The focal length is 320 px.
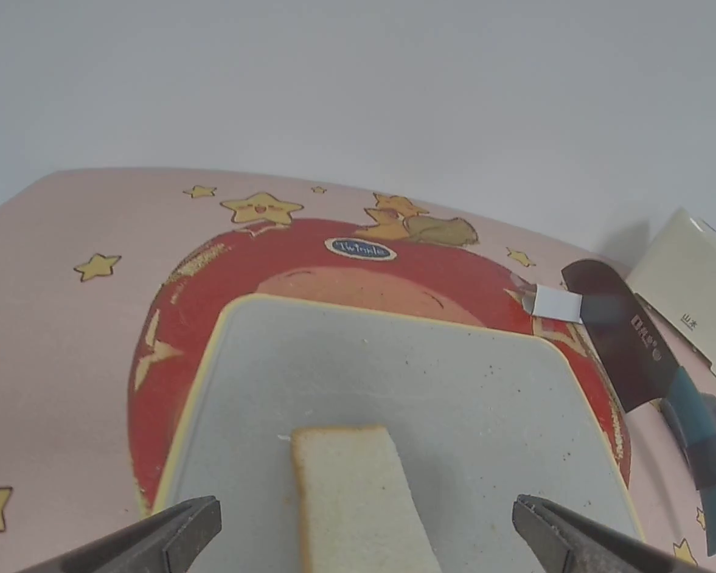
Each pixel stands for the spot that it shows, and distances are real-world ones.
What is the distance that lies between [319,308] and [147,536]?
17.0 centimetres

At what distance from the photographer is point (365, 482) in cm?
11.5

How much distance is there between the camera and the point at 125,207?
0.289 meters

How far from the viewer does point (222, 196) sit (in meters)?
0.340

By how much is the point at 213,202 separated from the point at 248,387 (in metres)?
0.245

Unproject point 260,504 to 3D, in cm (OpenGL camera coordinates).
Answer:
(-4.0, -8.7, -10.6)

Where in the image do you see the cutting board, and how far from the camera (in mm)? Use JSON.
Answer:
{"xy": [453, 407], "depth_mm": 168}

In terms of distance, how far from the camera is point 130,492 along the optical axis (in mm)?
96

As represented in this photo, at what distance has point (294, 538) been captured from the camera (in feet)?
0.319

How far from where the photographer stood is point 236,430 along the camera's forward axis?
0.131m

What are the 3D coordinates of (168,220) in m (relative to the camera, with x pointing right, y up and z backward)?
(-0.180, 0.069, -0.279)

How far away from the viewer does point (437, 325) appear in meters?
0.226

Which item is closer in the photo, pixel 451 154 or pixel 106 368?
pixel 106 368

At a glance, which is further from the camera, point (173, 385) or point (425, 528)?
point (173, 385)

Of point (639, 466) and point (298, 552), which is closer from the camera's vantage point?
point (298, 552)

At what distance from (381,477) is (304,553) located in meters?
0.045

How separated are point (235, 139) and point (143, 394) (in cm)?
35.5

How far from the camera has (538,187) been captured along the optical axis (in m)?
0.444
